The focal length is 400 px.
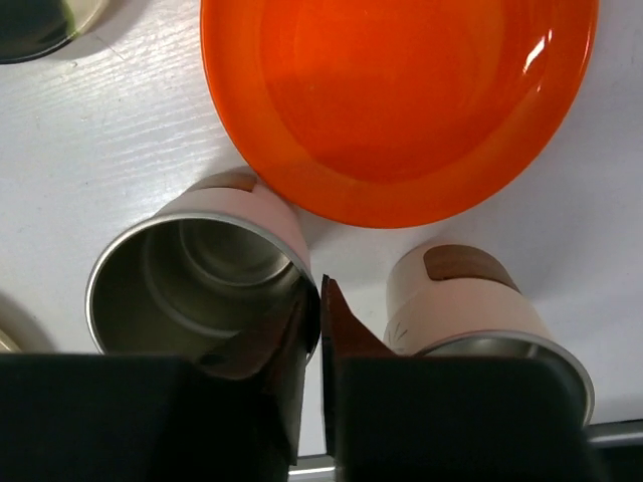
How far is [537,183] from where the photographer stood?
0.625 feet

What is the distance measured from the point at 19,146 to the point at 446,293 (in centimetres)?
22.2

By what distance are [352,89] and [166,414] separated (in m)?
0.163

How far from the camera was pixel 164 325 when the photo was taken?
160 millimetres

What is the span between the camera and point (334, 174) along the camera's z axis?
18.7cm

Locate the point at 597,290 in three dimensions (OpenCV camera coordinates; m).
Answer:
(0.147, 0.028, 0.215)

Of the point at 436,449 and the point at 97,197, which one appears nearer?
the point at 436,449

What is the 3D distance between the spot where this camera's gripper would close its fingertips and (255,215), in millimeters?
36

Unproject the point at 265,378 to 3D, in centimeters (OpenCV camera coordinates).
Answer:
(-1.0, 2.2, 6.2)

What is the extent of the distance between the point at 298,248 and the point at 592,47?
0.442ft

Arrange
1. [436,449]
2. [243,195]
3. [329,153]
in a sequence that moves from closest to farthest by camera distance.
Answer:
1. [436,449]
2. [243,195]
3. [329,153]

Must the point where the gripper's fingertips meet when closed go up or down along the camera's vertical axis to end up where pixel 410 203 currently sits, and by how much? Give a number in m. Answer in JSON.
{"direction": "up", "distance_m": 0.035}

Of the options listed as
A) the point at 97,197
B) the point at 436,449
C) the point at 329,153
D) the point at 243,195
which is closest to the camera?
the point at 436,449

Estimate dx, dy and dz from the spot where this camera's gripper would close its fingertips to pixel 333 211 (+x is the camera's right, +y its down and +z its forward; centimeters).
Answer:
(0.7, -3.2, 3.8)

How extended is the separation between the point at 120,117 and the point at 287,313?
148 millimetres

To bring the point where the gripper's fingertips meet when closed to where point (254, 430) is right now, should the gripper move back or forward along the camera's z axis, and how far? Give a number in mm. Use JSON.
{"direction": "back", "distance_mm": 94}

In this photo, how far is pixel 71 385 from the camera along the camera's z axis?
0.032 meters

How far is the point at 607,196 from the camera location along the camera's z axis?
191 millimetres

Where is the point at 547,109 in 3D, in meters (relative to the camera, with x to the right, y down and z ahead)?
(0.090, -0.053, 0.161)

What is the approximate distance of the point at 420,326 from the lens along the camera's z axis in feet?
0.491

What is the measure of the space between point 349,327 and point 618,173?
0.170 metres

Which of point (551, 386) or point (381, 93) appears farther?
point (381, 93)

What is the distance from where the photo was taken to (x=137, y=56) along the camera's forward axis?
178mm

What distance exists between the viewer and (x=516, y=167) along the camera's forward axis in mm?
172

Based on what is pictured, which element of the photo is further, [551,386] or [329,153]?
[329,153]

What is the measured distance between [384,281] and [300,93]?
109 millimetres

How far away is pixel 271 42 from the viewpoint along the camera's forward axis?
0.545ft
